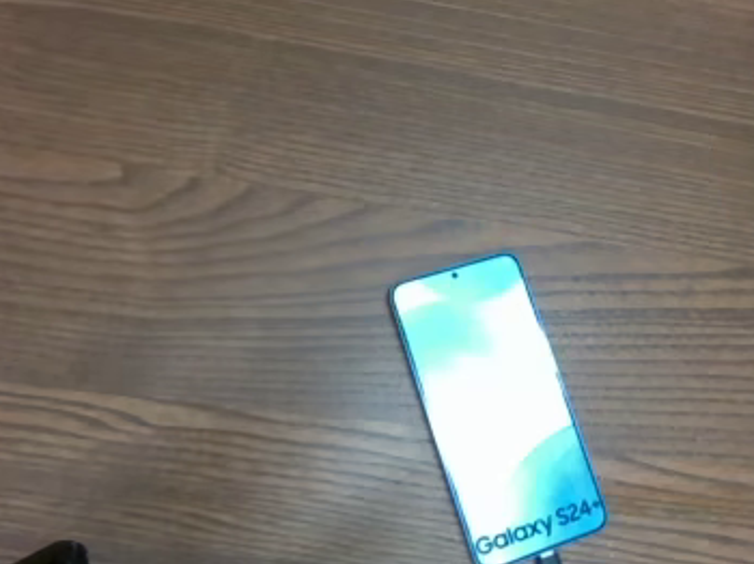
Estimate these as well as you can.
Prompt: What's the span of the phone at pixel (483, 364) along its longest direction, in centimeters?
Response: around 15.6cm

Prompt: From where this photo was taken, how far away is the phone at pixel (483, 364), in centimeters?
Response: 37.5cm from the camera.

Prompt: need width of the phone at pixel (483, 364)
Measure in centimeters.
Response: 7.6cm, roughly.

